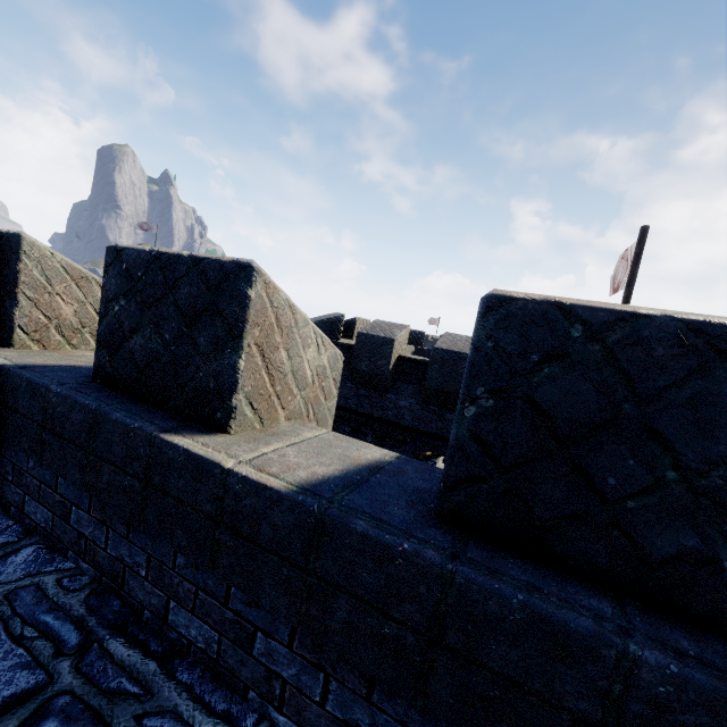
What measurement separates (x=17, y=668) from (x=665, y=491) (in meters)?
2.74

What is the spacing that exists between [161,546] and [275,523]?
798 mm

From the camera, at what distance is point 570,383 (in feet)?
4.32

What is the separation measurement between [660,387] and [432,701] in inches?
52.4

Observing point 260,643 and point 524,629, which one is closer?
point 524,629

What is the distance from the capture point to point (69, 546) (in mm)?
2266

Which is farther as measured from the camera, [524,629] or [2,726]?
[2,726]

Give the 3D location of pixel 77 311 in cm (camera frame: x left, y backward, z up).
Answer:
(271, -345, 49)

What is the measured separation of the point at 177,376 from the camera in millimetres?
2209

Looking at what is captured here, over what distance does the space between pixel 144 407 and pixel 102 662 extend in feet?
4.18

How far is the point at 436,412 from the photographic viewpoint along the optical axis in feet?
37.1

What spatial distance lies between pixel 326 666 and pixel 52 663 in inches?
51.1

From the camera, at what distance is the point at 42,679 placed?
1595mm

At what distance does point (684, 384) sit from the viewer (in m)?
1.18

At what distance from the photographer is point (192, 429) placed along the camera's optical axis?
2041 mm

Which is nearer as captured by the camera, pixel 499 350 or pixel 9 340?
pixel 499 350

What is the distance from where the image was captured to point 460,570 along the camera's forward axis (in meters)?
1.24

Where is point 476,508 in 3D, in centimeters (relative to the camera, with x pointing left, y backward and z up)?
(-46, -147, -58)

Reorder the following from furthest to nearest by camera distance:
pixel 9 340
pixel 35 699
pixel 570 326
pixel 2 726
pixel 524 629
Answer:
pixel 9 340, pixel 35 699, pixel 2 726, pixel 570 326, pixel 524 629

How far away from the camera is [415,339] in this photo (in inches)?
872

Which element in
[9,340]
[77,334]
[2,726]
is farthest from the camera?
[77,334]

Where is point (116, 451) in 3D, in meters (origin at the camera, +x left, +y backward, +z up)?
(1.38, -2.03, -0.49)

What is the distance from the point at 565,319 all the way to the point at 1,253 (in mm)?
4264
